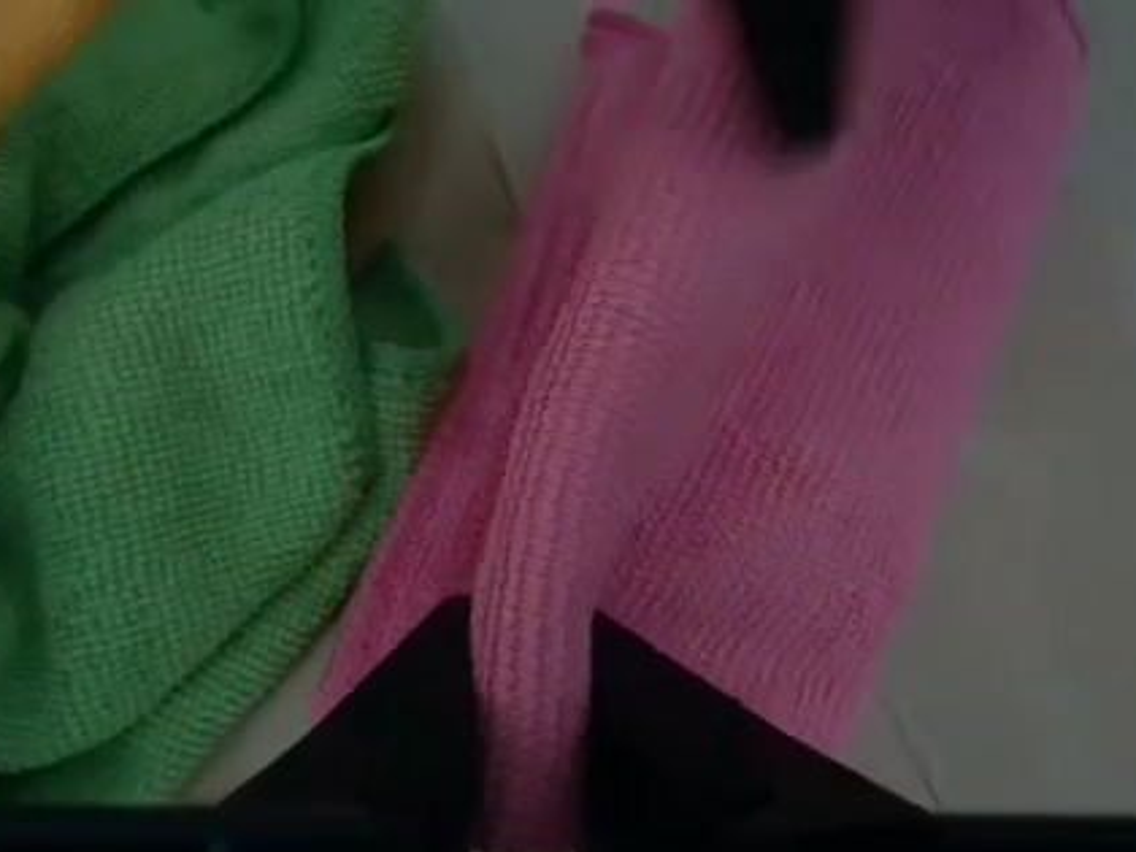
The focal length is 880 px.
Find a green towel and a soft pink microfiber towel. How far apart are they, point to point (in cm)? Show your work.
Green towel: pixel (4, 401), depth ≈ 12.7 cm
Soft pink microfiber towel: pixel (685, 474), depth ≈ 11.8 cm
Gap in the image plane ≈ 9.7 cm
Depth gap = 12.7 - 11.8 = 0.9 cm
Distance = √(gap in the image plane² + depth gap²) = √(9.7² + 0.9²) = 9.7 cm
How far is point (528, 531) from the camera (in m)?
0.087
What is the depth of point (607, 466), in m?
0.091
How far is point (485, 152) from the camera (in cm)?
16.6
